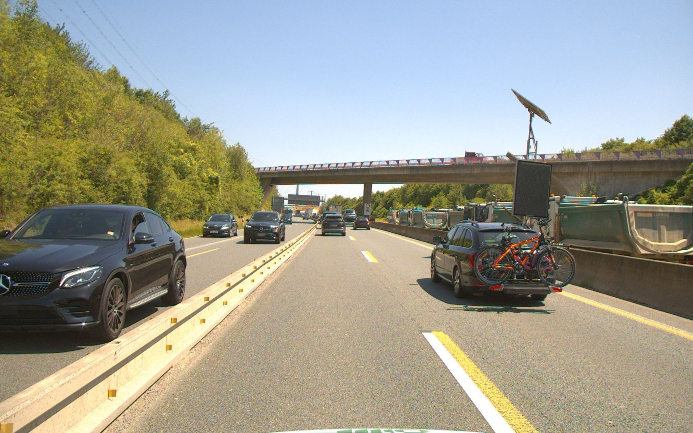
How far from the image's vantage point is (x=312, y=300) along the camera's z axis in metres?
10.5

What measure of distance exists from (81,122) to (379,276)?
2955 centimetres

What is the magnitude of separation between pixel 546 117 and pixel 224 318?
19.2 meters

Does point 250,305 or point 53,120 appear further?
point 53,120

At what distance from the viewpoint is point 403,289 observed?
12.2m

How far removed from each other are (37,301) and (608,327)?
777 centimetres

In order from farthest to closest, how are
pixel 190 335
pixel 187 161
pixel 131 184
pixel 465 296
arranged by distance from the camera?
pixel 187 161 → pixel 131 184 → pixel 465 296 → pixel 190 335

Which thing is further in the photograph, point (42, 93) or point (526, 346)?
point (42, 93)

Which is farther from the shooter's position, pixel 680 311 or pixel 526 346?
pixel 680 311

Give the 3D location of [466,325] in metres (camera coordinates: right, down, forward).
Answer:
(1.62, 1.53, 8.29)

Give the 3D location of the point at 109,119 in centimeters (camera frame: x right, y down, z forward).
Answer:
(-1574, -577, 3772)

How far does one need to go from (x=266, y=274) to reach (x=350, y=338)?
6.43 m

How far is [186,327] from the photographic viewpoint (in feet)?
21.2

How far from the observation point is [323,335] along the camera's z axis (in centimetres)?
751

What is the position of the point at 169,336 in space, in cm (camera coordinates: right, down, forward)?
(-182, 117, 578)

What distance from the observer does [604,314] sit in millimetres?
9547

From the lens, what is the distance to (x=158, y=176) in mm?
42066

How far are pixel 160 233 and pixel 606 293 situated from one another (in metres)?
9.09

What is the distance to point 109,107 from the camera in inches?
1695

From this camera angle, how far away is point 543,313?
953cm

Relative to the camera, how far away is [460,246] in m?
11.5

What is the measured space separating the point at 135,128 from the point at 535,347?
47323 mm

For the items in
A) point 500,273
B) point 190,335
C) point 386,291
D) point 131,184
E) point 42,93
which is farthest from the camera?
point 131,184
